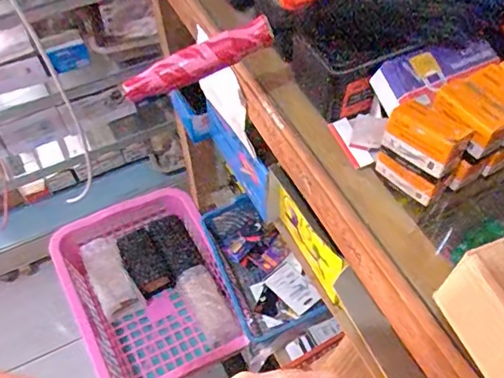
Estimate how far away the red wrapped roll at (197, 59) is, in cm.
37.7
